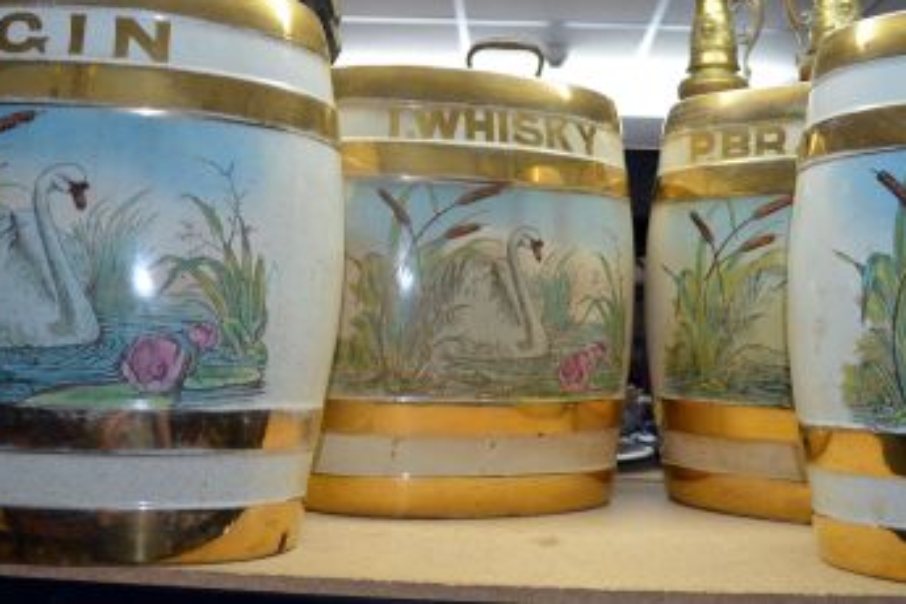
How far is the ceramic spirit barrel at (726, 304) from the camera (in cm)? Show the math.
Opposite edges: (723, 91), (726, 513)
Actual span ≈ 22.4 cm
Apparent span = √((726 − 723)² + (513 − 91)²) = 422 px
Focal length ≈ 1290 px
Distance = focal length × actual span ÷ apparent span = 1290 × 22.4 ÷ 422 = 68.5 cm
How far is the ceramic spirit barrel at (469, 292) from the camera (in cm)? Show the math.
Opposite edges: (469, 68), (469, 516)
Actual span ≈ 21.9 cm
Apparent span = 516 − 68 = 448 px
Distance = focal length × actual span ÷ apparent span = 1290 × 21.9 ÷ 448 = 63.1 cm
